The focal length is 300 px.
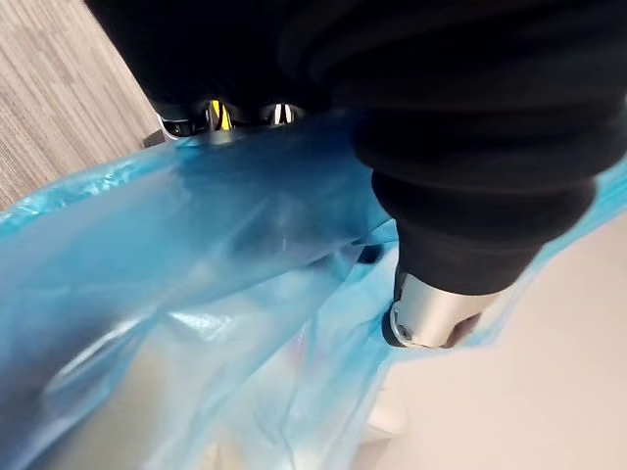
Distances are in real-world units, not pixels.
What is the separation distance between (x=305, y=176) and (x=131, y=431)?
11.9cm

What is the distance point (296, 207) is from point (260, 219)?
0.041ft

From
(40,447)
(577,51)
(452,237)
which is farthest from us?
(40,447)

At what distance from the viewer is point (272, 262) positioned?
0.10 meters

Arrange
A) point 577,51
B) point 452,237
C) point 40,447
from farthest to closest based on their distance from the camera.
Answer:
point 40,447 > point 452,237 > point 577,51

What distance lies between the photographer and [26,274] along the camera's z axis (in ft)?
0.35

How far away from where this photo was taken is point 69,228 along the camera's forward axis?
0.11 m

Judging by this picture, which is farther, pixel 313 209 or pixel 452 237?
pixel 313 209

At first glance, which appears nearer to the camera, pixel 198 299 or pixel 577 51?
pixel 577 51

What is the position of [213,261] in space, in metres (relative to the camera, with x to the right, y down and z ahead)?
(-0.038, 0.006, 0.105)

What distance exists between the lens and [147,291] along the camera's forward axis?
0.362 ft

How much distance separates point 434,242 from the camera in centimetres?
6.8

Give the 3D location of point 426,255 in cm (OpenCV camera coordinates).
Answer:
(2.7, 0.3, 7.5)

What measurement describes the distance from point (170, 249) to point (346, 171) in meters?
0.07

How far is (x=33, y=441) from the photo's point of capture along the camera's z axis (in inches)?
3.83

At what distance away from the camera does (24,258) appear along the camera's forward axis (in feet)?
0.36

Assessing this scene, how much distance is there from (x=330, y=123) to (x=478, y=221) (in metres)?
0.06

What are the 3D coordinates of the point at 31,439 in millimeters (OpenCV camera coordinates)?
(-97, 65, 97)

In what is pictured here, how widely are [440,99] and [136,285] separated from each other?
114 millimetres

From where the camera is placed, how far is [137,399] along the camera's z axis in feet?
0.38

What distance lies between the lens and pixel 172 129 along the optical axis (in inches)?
4.52
